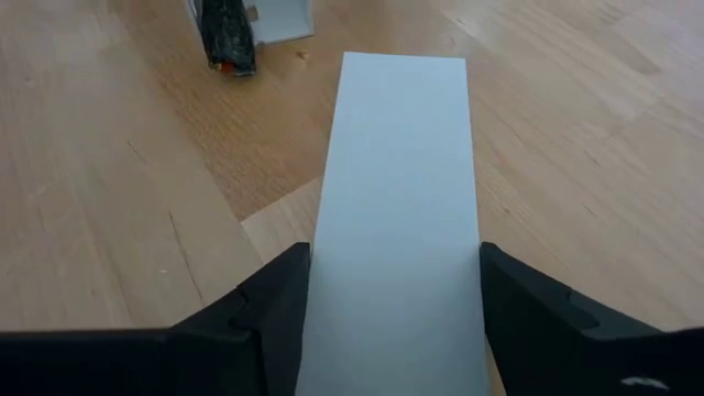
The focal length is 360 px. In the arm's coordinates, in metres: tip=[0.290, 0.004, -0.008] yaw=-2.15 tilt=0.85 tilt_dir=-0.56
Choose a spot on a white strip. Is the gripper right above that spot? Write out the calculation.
White strip: at (394, 330)
Where the gripper would land: (388, 259)
Gap right in the picture: about 0.000 m
Gap up in the picture: about -0.020 m
Picture right, in the arm's axes = (cos(yaw), sin(yaw)) = (cos(-2.15), sin(-2.15)) = (-0.547, -0.837)
Picture up, in the arm's axes = (-sin(yaw), cos(yaw)) = (0.837, -0.547)
Move = gap right * picture right + gap up * picture up = 0.000 * (-0.547, -0.837) + (-0.020) * (0.837, -0.547) = (-0.017, 0.011) m
New position = tip + move = (0.290, 0.004) + (-0.017, 0.011) = (0.273, 0.015) m
Length of the move = sqrt((-0.017)^2 + 0.011^2) = 0.02025 m
Lined up (within 0.02 m)? 0.02025 >= 0.02, so no
